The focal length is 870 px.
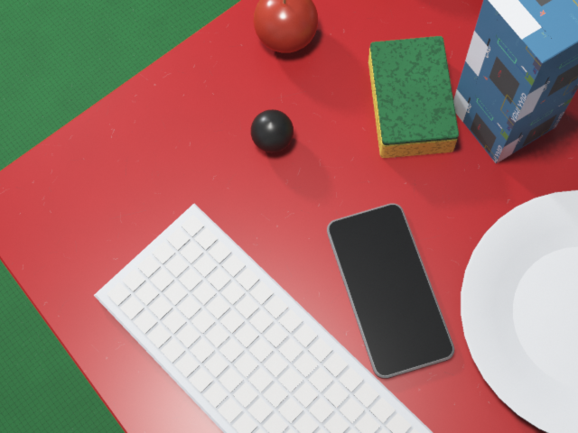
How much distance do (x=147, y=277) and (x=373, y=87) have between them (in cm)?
29.3

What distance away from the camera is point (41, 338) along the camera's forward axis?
1.52m

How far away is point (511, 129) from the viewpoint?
785mm

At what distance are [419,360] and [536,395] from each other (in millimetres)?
105

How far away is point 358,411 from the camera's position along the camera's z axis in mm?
762

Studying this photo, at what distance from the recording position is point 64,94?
5.527ft

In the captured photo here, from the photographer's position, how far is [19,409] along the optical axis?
4.836ft

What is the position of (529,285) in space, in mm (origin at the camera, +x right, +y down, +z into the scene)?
(224, 64, 809)

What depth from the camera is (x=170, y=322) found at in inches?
31.33

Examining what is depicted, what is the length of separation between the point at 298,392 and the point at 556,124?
0.37 m

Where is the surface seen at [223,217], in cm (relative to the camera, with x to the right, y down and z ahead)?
(-6.4, 0.1, 84.8)

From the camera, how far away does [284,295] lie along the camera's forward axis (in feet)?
2.64

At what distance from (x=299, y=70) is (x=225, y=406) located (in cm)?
35.4

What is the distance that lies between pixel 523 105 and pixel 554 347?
22.3 centimetres

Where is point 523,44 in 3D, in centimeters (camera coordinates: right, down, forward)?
(18.5, -13.6, 68.6)

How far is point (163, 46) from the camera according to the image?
1714mm

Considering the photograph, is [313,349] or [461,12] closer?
[313,349]

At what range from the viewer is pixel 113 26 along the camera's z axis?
1.74m

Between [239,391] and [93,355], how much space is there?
0.476 feet
